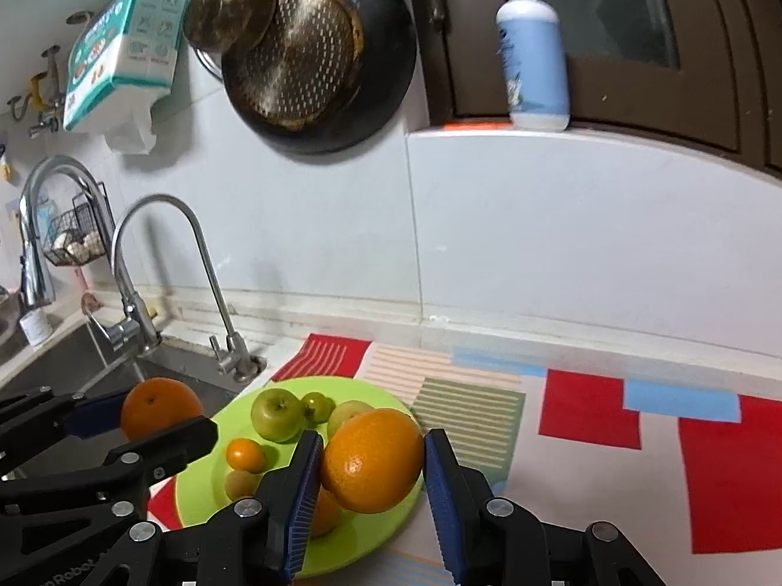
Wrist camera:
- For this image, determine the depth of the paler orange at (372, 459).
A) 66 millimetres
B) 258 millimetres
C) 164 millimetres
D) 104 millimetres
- D
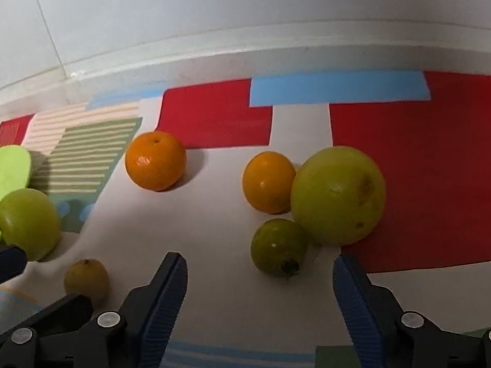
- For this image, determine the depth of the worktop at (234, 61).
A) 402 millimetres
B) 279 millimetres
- B
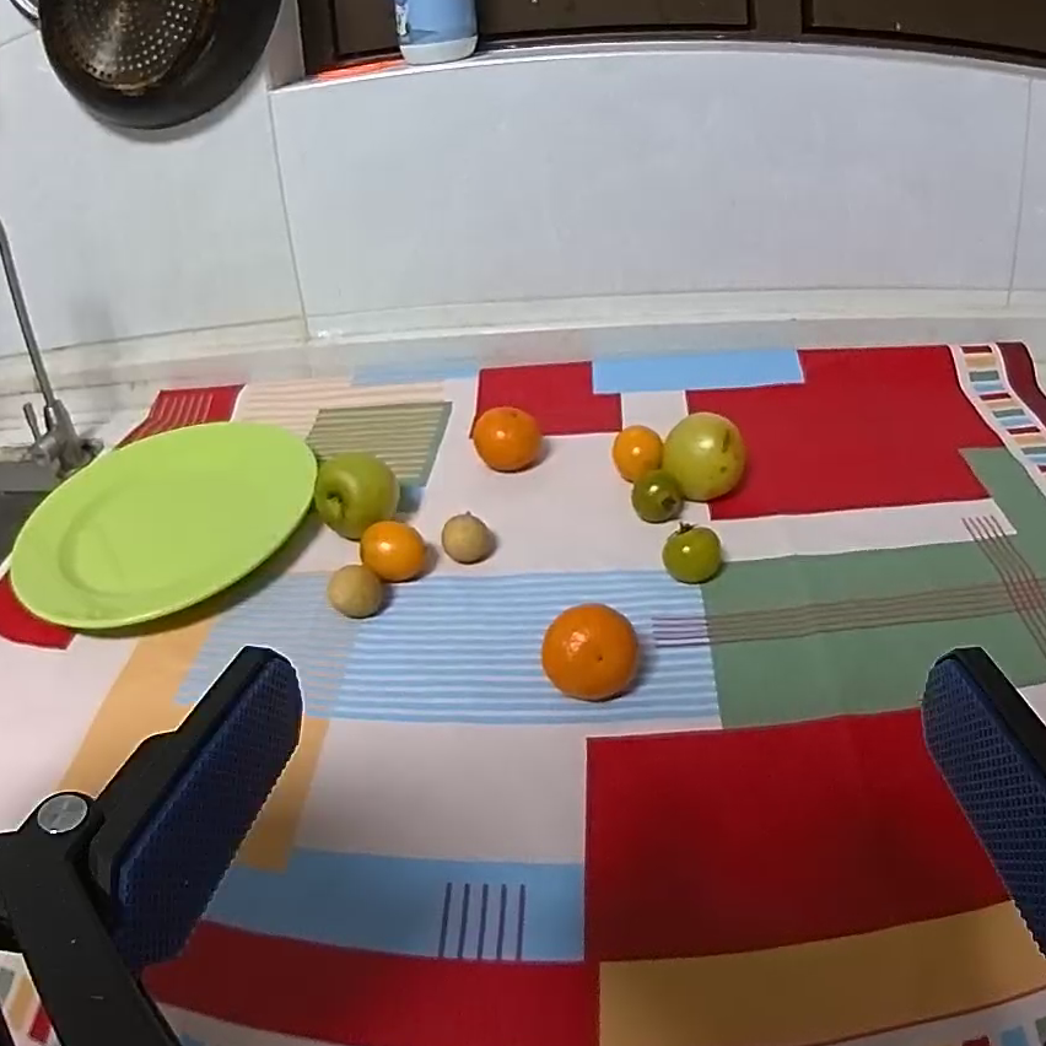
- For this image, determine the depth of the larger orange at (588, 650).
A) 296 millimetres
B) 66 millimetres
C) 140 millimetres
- A
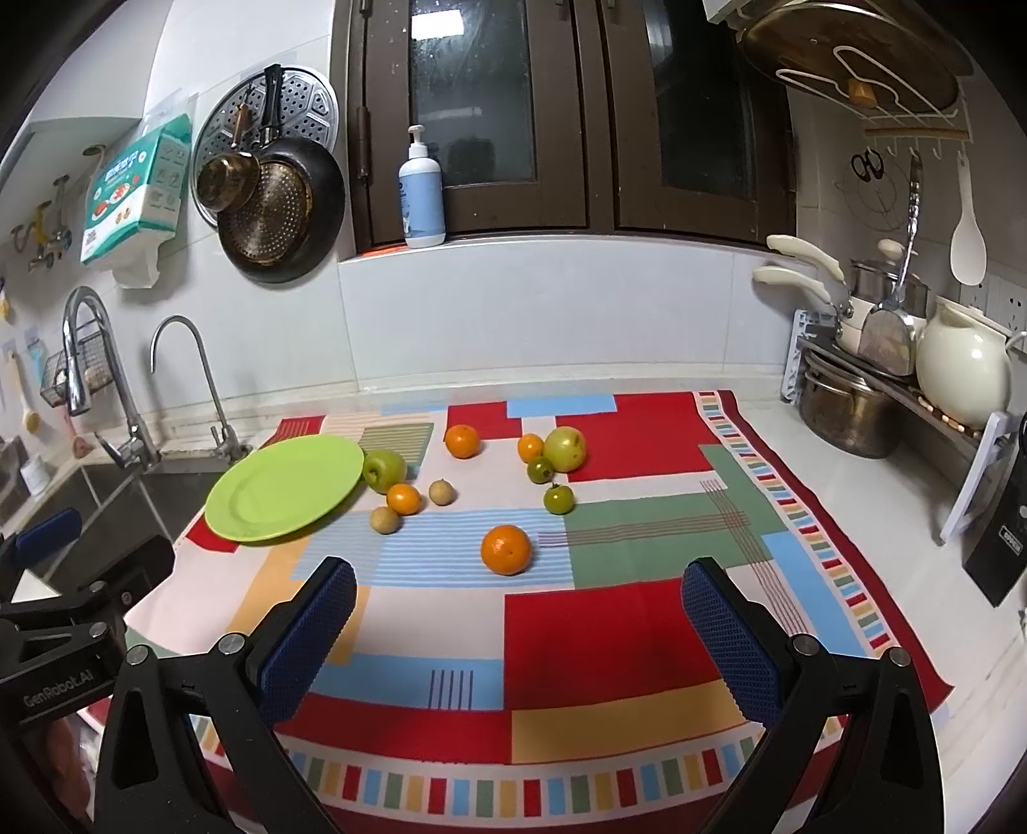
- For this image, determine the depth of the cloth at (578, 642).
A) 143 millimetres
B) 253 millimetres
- B
